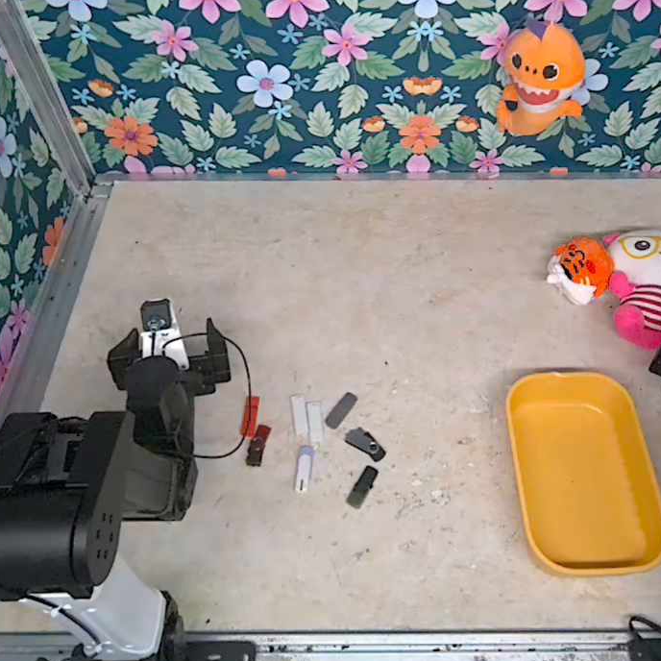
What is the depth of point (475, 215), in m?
1.186
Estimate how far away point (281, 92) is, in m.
1.136
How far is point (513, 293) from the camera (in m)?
1.080
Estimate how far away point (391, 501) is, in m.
0.881
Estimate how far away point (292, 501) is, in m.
0.878
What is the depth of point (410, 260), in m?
1.120
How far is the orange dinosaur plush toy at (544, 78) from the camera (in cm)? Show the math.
Opposite edges: (503, 78), (585, 78)
Real size: about 11.4 cm
Apparent size = 585 - 503 = 82 px
Focal length: about 700 px
Depth = focal length * real size / apparent size = 700 * 11.4 / 82 = 97.3 cm
